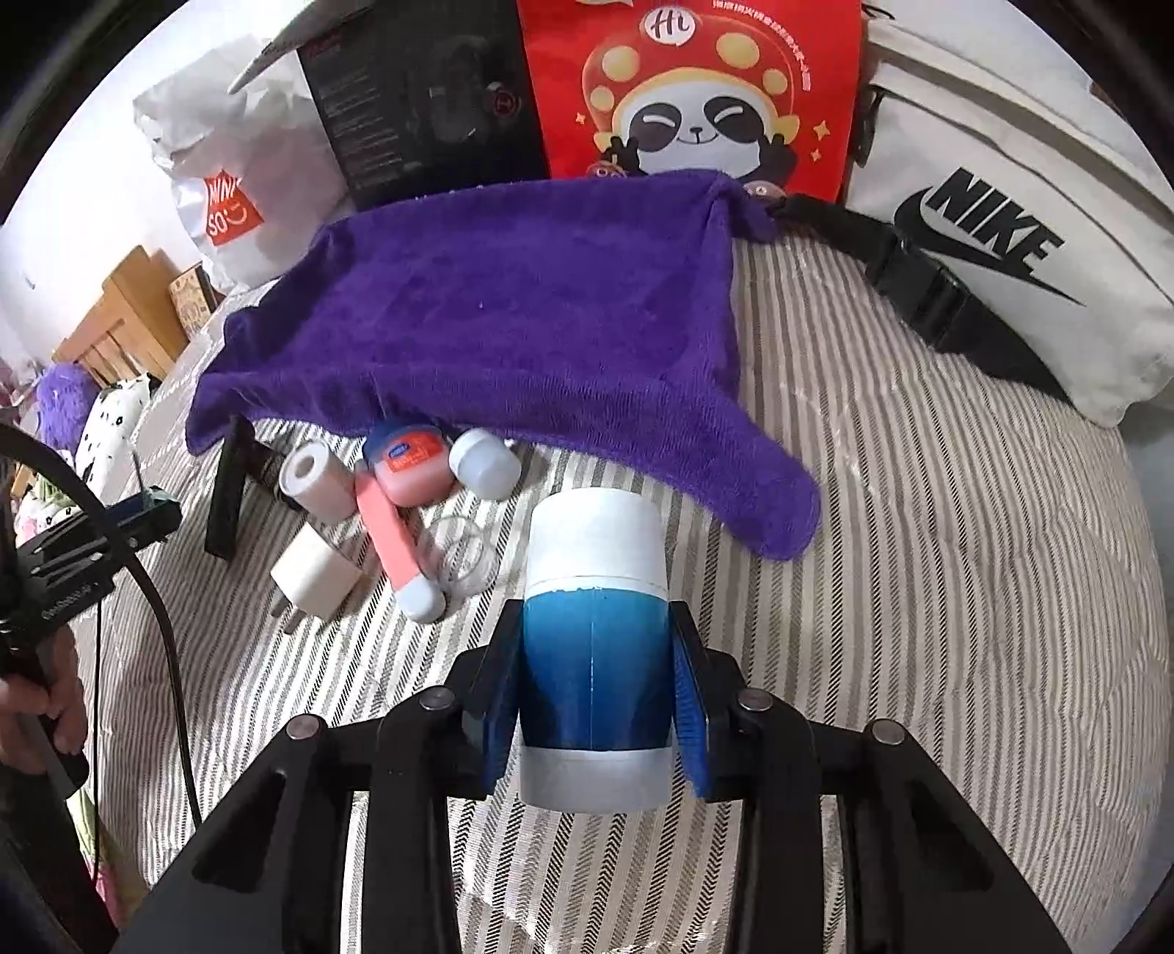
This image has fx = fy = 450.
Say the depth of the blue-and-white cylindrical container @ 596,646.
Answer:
0.090 m
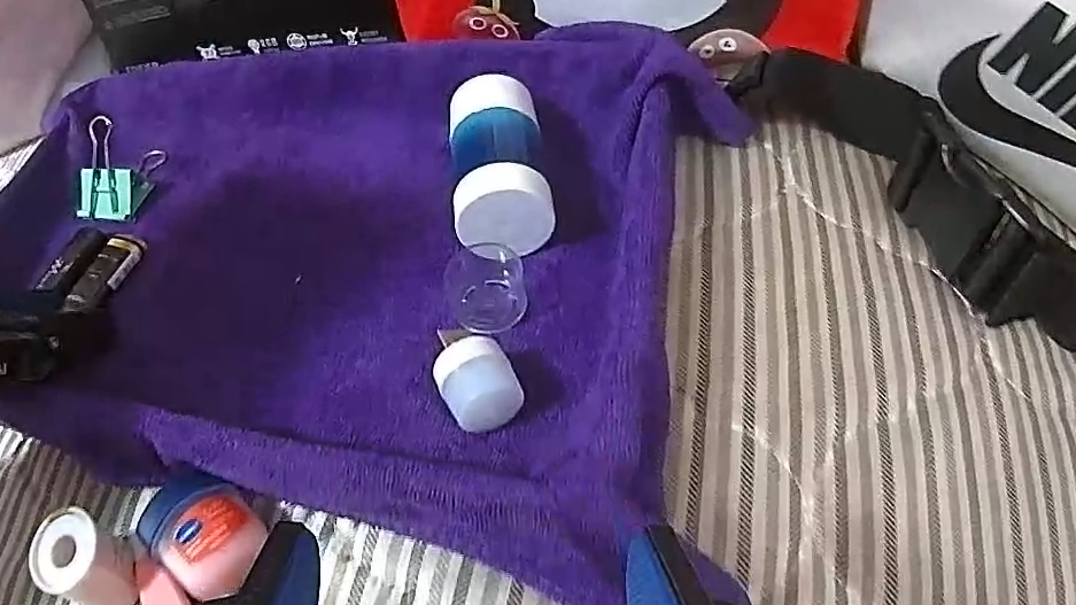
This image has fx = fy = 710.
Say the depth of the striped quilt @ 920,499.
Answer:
0.186 m
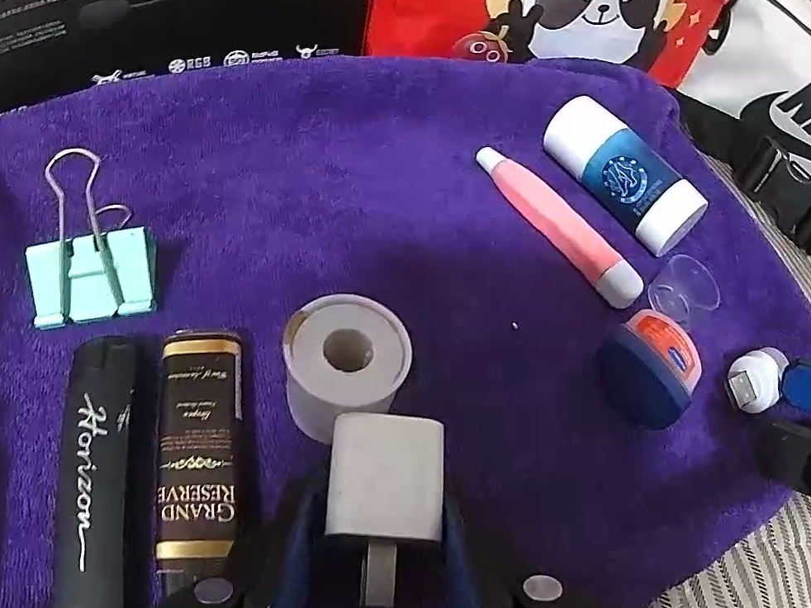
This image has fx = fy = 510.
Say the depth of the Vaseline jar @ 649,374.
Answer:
0.144 m
